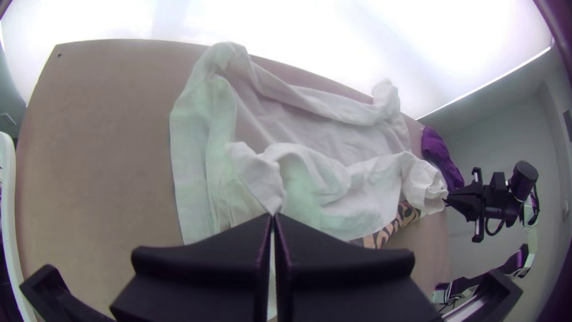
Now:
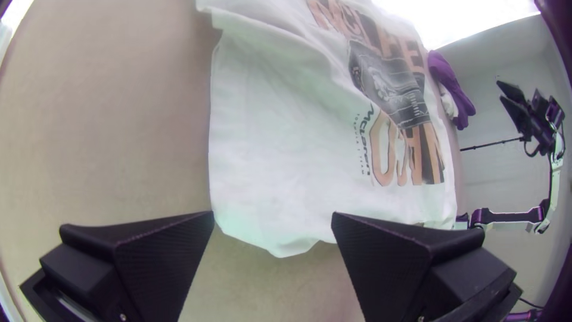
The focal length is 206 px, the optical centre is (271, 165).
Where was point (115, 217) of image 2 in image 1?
out of view
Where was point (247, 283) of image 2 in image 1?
out of view
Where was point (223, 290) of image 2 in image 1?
out of view
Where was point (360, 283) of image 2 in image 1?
on the gripper
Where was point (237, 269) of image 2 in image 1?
out of view
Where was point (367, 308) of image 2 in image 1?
on the gripper
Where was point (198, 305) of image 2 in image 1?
out of view
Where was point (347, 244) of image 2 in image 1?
on the gripper
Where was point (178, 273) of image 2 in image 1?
on the gripper
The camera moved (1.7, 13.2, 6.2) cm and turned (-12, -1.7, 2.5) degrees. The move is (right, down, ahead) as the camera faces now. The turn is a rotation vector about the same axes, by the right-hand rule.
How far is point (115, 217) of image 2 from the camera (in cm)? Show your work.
In image 1: out of view, so can't triangulate
Depth by eye ~ 10.7 cm
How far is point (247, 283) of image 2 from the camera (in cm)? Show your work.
In image 1: out of view, so can't triangulate
Depth by eye ~ 14.4 cm
